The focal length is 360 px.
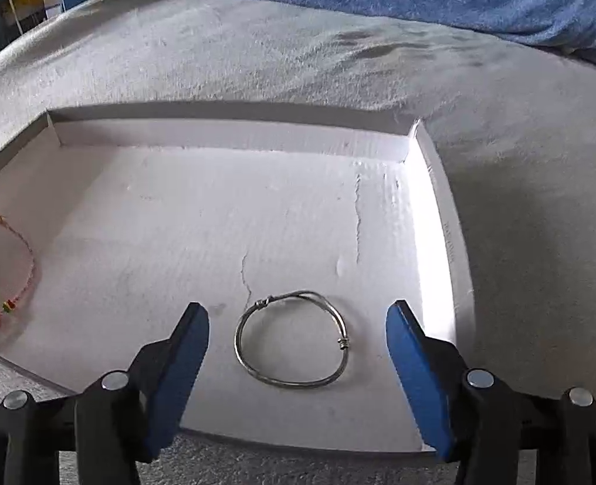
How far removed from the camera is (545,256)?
0.181m

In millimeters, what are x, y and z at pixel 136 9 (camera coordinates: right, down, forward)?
(-331, -470, 571)

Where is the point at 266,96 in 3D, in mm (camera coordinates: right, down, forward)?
(-28, -127, 296)

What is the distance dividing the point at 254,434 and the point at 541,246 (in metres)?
0.190

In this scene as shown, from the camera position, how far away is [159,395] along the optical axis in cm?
7.3

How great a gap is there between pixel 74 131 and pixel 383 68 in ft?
0.999

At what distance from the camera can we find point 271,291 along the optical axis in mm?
168

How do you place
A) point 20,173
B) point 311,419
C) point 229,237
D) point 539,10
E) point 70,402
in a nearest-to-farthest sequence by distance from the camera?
point 70,402
point 311,419
point 229,237
point 20,173
point 539,10

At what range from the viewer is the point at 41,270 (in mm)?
170

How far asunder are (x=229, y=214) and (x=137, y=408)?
14.2 cm

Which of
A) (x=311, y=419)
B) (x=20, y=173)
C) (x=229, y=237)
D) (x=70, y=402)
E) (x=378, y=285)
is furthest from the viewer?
(x=20, y=173)

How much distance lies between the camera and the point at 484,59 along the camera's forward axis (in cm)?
40.0

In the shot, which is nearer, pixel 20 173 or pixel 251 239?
pixel 251 239

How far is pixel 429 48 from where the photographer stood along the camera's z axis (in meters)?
0.407

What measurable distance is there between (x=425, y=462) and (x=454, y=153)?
0.212 meters

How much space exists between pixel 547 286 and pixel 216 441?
183 mm

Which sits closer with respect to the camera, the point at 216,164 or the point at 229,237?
the point at 229,237

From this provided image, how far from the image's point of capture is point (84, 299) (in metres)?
0.161

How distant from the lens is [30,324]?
0.484 feet

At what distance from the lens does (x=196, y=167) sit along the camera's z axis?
22.9 centimetres

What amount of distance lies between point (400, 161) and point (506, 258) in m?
0.093

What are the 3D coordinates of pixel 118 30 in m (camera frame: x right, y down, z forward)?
(-0.304, -0.352, 0.476)
